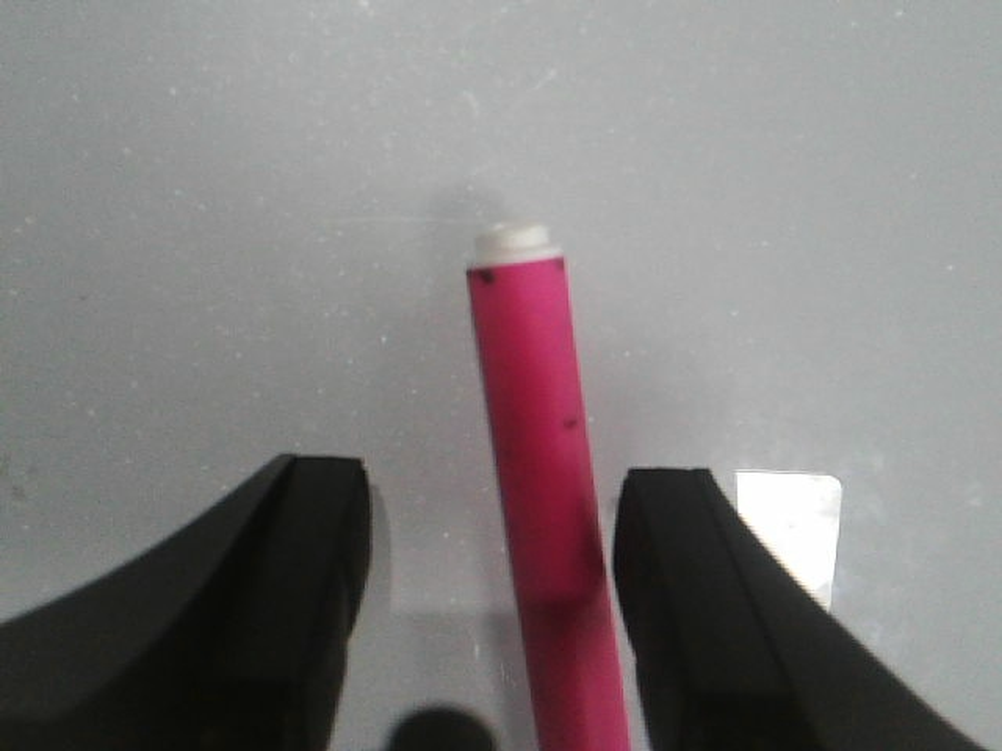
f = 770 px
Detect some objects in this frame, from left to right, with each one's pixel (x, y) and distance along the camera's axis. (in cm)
- white plastic piece: [501, 244], 11.7 cm
- pink marker: [517, 280], 11.3 cm
- white plastic piece: [796, 517], 13.6 cm

